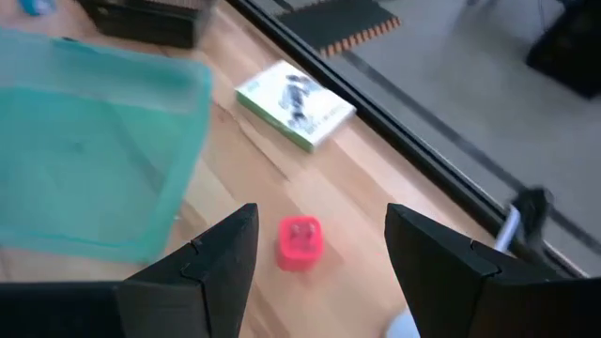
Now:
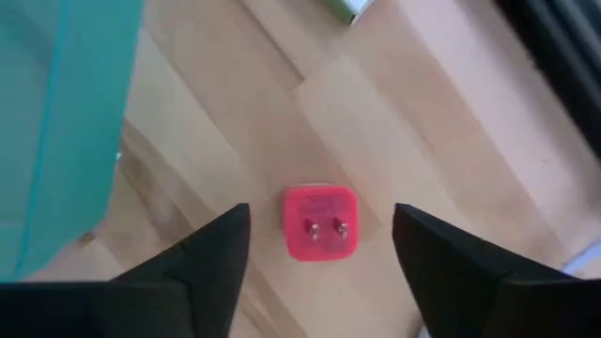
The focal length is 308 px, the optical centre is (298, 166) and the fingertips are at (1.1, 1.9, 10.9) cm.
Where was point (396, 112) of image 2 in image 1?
[345, 195]
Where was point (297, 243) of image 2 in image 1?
[285, 247]
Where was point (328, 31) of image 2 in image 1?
[300, 155]
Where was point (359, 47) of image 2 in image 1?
[319, 163]
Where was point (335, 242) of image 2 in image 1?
[309, 245]
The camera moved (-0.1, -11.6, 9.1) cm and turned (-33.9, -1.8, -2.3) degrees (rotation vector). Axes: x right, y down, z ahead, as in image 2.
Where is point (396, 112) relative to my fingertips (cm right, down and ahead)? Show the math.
Same point in image 1: (345, 195)
Lens distortion: small
With the camera's turn undone = (345, 195) rotated by (33.9, 1.8, 2.3) degrees = (365, 1)
Parallax in y = 1 - 112 = -111 px
Pixels from centre = 1 - 166 = -165 px
Depth = (focal length × move down - pixels from centre × move ahead) / parallax = (308 × (-11.6) - (-165) × 9.1) / (-111) = (-3572.8 - (-1501.5)) / (-111) = -2071.3 / (-111) = 18.7 cm
Right of the camera = (x - centre x) × depth / focal length = (396 - 298) × 18.7 / 308 = 5.9 cm
Down from the camera = (y - centre y) × depth / focal length = (112 - 166) × 18.7 / 308 = -3.3 cm
Offset = (right, down, depth) - fingertips = (5.9, -3.3, 18.7) - (1.1, 1.9, 10.9) = (4.8, -5.2, 7.8) cm
If I closed now, would that point be between the fingertips? no
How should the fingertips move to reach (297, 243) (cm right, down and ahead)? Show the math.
Same point in image 1: (285, 247)
Lens distortion: small
With the camera's turn undone = (285, 247) rotated by (33.9, 1.8, 2.3) degrees = (295, 59)
Parallax in y = 59 - 243 = -184 px
Pixels from centre = 59 - 166 = -107 px
Depth = (focal length × move down - pixels from centre × move ahead) / parallax = (308 × (-11.6) - (-107) × 9.1) / (-184) = (-3572.8 - (-973.7)) / (-184) = -2599.1 / (-184) = 14.1 cm
Right of the camera = (x - centre x) × depth / focal length = (297 - 298) × 14.1 / 308 = 0.0 cm
Down from the camera = (y - centre y) × depth / focal length = (243 - 166) × 14.1 / 308 = 3.5 cm
Offset = (right, down, depth) - fingertips = (0.0, 3.5, 14.1) - (1.1, 1.9, 10.9) = (-1.1, 1.6, 3.2) cm
If I closed now, would that point be between the fingertips? no
